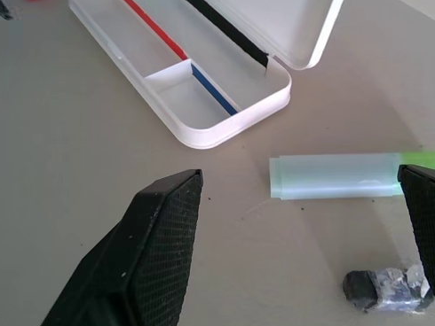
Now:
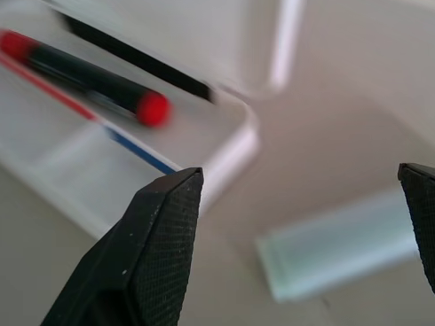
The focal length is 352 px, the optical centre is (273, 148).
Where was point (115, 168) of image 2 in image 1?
[191, 93]
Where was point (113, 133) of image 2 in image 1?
[194, 68]
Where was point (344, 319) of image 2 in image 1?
[310, 216]
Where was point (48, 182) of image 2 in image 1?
[147, 90]
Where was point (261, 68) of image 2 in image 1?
[305, 49]
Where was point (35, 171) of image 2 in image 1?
[140, 81]
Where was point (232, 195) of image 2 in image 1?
[262, 129]
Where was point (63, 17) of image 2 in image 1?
out of view
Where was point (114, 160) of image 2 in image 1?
[191, 87]
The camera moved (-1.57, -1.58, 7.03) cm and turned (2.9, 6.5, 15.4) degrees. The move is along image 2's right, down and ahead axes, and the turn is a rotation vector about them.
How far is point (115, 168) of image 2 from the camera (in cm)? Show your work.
Same point in image 1: (191, 93)
Lens distortion: small
Without the rotation = (191, 93) rotated by (-2.9, -6.5, -15.4) degrees = (139, 139)
Shift in y = 139 − 168 = -29 px
Pixels from centre = 139 − 148 = -9 px
Depth = (focal length × move down − pixels from centre × move ahead) / shift = (352 × (-1.58) − (-9) × 7.03) / (-29) = (-556.16 − (-63.27)) / (-29) = -492.89 / (-29) = 17.0 cm
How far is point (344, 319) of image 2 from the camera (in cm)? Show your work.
Same point in image 1: (310, 216)
Lens distortion: small
Without the rotation = (310, 216) rotated by (-2.9, -6.5, -15.4) degrees = (290, 227)
Shift in y = 227 − 319 = -92 px
Pixels from centre = 227 − 148 = 79 px
Depth = (focal length × move down − pixels from centre × move ahead) / shift = (352 × (-1.58) − 79 × 7.03) / (-92) = (-556.16 − 555.37) / (-92) = -1111.53 / (-92) = 12.1 cm
